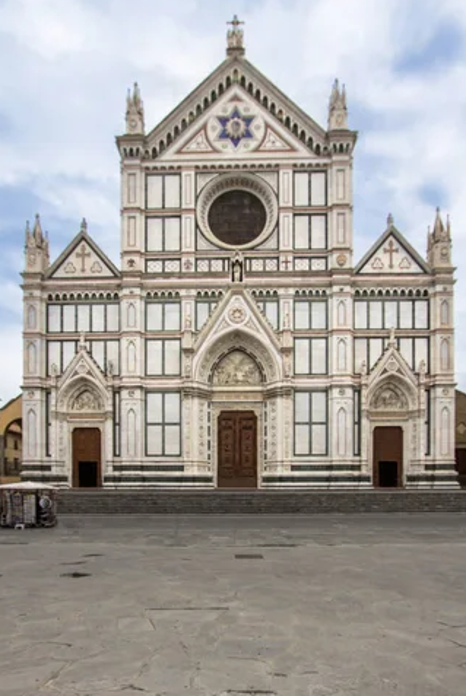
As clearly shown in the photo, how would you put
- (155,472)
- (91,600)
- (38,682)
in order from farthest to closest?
(155,472), (91,600), (38,682)

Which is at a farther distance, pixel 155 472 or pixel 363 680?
pixel 155 472

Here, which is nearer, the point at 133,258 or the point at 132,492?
the point at 132,492

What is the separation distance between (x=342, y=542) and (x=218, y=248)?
69.6ft

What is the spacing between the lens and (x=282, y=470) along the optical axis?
106ft

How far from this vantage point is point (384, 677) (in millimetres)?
5511

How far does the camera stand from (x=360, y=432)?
32.5 meters

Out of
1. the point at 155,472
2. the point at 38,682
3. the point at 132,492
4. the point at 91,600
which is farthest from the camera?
the point at 155,472

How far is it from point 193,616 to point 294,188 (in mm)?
29443

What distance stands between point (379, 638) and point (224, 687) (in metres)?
2.23

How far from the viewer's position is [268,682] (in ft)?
17.6

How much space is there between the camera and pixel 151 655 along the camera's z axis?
603 cm

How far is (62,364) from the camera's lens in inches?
1310

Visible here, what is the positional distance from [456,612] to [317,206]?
2840 centimetres

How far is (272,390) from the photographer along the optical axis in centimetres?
3307

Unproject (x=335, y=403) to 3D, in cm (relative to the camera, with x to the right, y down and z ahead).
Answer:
(521, 284, 3234)

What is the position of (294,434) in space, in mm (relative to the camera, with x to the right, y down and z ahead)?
(3164, 4451, 32631)

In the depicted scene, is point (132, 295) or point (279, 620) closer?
point (279, 620)

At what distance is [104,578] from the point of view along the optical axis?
10.2 metres

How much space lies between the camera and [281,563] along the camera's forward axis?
11.8 meters

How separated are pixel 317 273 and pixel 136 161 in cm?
1147

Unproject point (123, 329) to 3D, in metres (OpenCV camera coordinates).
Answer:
(-5.73, -0.99, 32.98)

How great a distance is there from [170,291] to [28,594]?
25.5 meters
